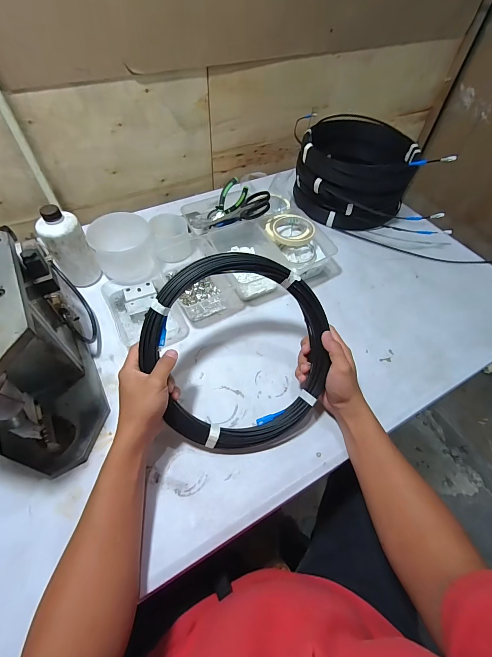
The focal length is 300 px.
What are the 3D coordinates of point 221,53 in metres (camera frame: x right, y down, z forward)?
(-0.059, -0.668, 0.730)

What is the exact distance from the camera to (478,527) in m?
1.01

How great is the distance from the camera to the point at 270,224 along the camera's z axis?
0.66m

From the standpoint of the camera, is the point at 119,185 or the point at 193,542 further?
the point at 119,185

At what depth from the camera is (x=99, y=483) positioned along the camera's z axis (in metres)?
0.35

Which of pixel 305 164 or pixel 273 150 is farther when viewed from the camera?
pixel 273 150

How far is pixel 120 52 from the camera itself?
2.097ft

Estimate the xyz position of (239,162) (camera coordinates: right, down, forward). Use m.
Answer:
(-0.021, -0.534, 0.966)

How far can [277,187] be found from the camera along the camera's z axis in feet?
2.40

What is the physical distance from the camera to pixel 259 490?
0.42 metres

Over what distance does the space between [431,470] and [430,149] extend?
1.29 meters

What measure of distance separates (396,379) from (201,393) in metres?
0.34

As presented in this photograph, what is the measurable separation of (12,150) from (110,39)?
0.32m

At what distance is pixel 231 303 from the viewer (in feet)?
2.07

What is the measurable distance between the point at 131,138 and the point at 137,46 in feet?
0.60

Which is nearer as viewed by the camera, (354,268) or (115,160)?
(354,268)

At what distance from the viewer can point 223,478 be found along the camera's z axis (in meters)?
0.43

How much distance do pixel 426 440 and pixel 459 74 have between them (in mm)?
1349

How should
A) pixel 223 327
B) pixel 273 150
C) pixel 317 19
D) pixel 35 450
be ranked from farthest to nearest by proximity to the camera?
pixel 273 150 → pixel 317 19 → pixel 223 327 → pixel 35 450

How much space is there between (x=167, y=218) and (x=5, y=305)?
42.2cm

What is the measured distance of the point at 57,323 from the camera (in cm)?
48.7

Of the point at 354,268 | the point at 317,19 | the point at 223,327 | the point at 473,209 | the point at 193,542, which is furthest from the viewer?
the point at 473,209

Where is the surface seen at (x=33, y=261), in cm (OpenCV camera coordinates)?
(-30.4, -9.6, 42.8)
